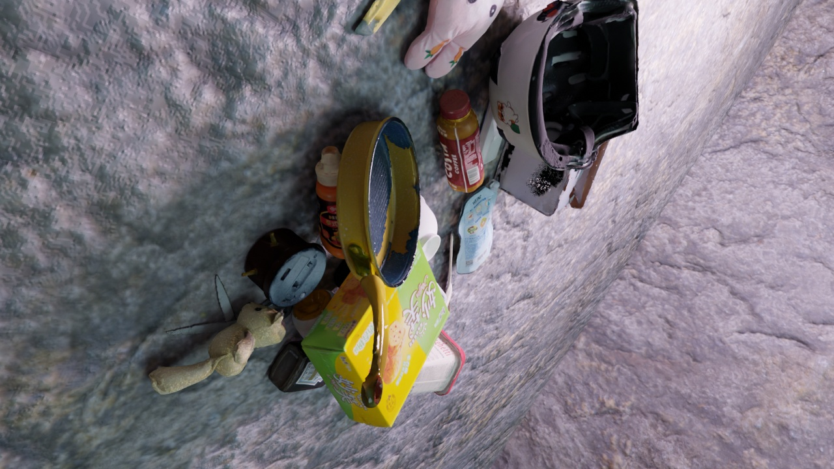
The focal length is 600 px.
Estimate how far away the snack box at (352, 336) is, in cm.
79.7
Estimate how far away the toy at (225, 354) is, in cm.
67.5
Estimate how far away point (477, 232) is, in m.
1.063
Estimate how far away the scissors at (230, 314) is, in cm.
71.6
